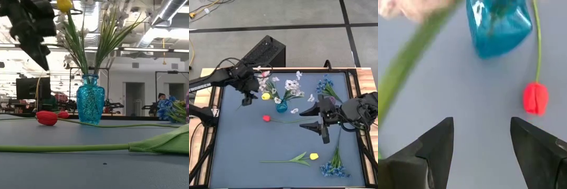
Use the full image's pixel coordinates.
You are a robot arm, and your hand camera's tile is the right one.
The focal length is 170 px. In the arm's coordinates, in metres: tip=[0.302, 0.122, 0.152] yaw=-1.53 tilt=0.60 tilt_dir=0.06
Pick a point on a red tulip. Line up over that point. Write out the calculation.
Red tulip: pixel (535, 98)
Going straight down, the gripper lands at: (475, 133)
Gap right in the image ≈ 0.089 m
Gap up in the image ≈ 0.049 m
Image right, in the arm's axes = (cos(yaw), sin(yaw)) = (cos(-1.53), sin(-1.53)) = (0.041, -0.999)
Image up, in the arm's axes = (-sin(yaw), cos(yaw)) = (0.999, 0.041)
Move = gap right × image right + gap up × image up = 0.089 × (0.041, -0.999) + 0.049 × (0.999, 0.041) = (0.053, -0.087) m
New position = tip + move = (0.302, 0.122) + (0.053, -0.087) = (0.355, 0.035) m
Length of the move = √(0.053² + (-0.087)²) = 0.102 m
Already lined up (within 0.02 m)? 0.102 ≥ 0.02, so no
